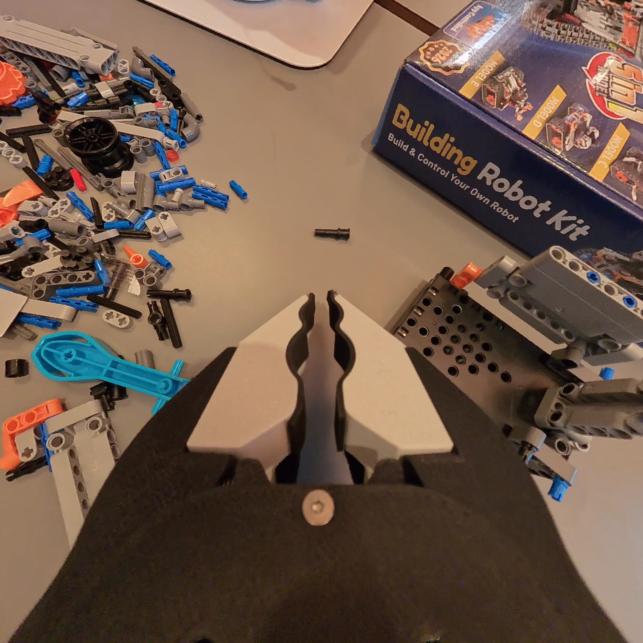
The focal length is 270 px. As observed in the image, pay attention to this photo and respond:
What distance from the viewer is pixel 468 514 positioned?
0.160 ft

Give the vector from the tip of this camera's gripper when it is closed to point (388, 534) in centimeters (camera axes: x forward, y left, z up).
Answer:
(-10.6, -1.1, -5.1)

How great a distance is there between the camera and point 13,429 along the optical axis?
13.2cm

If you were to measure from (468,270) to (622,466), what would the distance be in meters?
0.15

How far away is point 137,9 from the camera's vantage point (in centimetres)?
23.6

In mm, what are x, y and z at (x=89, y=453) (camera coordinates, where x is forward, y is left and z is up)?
(133, 114, -65)

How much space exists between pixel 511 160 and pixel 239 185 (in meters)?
0.17

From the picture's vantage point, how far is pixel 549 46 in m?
0.17

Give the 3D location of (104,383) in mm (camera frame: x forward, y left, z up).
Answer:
(140, 113, -32)

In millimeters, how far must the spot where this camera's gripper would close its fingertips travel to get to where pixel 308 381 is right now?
51

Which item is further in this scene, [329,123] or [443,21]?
[443,21]

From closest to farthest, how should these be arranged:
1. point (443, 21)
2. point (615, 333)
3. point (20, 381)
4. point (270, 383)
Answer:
point (270, 383) < point (615, 333) < point (20, 381) < point (443, 21)

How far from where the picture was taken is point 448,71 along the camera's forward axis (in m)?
0.16

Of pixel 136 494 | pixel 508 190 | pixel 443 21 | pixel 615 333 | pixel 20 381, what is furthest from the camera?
pixel 443 21

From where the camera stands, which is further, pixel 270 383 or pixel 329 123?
pixel 329 123

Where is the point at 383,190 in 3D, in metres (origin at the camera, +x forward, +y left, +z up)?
(0.205, -0.048, 0.100)

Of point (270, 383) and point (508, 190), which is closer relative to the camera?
point (270, 383)

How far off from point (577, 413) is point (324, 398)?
0.12m

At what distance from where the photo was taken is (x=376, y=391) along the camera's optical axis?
7.8 cm

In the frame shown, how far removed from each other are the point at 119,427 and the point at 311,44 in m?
0.33

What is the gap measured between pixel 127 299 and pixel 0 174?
12.6 cm

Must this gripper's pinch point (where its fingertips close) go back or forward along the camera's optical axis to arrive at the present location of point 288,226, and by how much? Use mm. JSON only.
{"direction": "forward", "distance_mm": 35}

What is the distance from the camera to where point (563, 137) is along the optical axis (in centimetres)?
15.3

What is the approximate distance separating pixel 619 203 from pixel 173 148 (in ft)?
0.90

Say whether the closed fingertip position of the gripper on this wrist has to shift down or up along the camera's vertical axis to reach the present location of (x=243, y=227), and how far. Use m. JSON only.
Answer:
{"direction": "up", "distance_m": 0.049}

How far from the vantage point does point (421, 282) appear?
0.18 meters

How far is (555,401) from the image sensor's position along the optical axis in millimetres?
135
